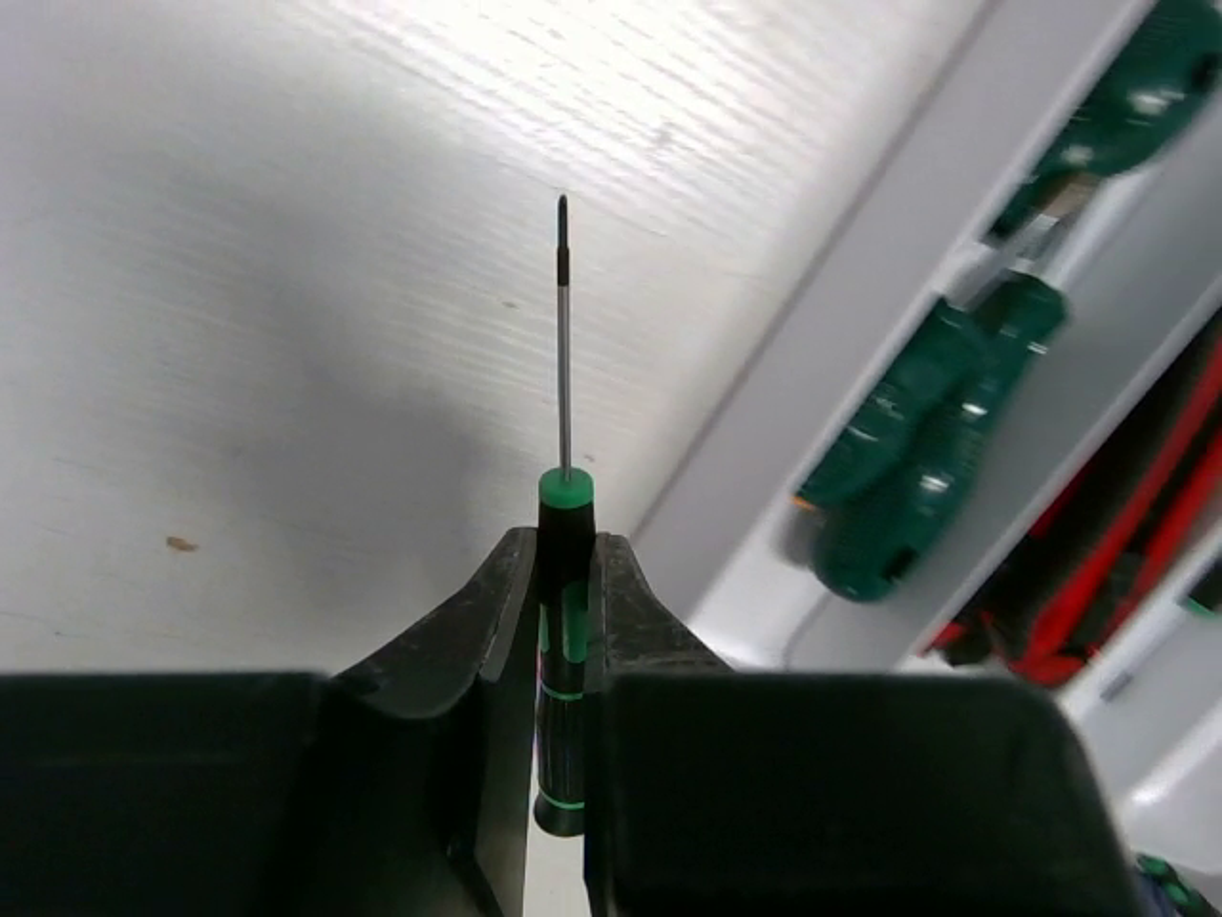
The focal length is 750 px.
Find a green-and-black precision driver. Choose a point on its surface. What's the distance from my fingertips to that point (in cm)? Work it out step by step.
Where the fingertips would meet: at (569, 550), depth: about 14.9 cm
Green-and-black precision driver: at (566, 488), depth: about 13.7 cm
Forward = object depth - fingertip depth = 13.7 - 14.9 = -1.2 cm
Right of the fingertips: about 0.0 cm
Down from the fingertips: about -1.3 cm
Total distance = sqrt(forward^2 + right^2 + down^2) = sqrt((-1.2)^2 + 0.0^2 + (-1.3)^2) = 1.8 cm
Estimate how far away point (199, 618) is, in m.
0.196
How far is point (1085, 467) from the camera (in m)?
0.214
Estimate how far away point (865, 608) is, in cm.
22.8
